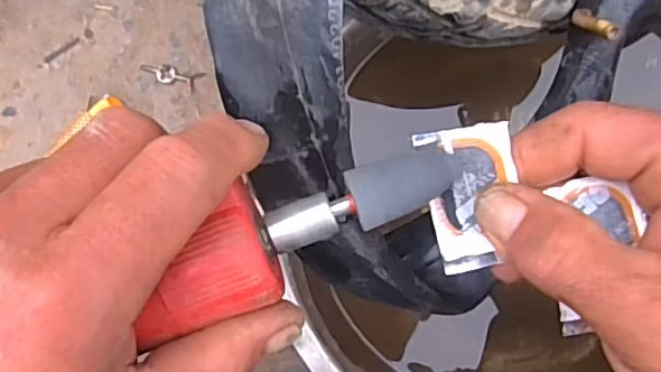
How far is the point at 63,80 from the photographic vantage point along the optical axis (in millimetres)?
651

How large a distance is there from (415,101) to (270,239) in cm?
32.6

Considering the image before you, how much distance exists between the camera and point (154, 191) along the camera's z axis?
163mm

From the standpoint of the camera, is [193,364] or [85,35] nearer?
[193,364]

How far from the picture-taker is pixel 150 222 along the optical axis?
160mm

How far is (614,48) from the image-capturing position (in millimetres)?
325

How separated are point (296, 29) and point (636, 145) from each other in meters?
0.135

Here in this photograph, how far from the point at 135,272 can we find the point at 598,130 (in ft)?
0.450

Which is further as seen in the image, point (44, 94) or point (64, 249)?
point (44, 94)

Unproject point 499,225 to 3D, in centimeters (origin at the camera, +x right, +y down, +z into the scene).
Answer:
(5.2, 1.2, 20.0)

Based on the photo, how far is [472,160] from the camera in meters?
0.209

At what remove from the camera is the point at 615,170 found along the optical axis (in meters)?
0.195

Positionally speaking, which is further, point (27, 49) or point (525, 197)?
point (27, 49)

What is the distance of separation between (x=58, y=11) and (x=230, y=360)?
570 millimetres

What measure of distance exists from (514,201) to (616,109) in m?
0.041

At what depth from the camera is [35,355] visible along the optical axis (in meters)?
0.148

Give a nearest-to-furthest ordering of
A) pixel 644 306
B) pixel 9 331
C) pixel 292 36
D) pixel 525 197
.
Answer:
pixel 9 331, pixel 644 306, pixel 525 197, pixel 292 36

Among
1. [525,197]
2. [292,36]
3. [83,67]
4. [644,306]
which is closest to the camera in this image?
[644,306]

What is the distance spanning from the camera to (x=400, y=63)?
0.523 m

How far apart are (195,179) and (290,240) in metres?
0.044

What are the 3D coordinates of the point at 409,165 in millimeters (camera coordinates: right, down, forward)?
(24, -6, 201)

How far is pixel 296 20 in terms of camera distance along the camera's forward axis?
10.32 inches

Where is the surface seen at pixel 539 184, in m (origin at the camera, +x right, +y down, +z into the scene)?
(0.067, -0.001, 0.210)
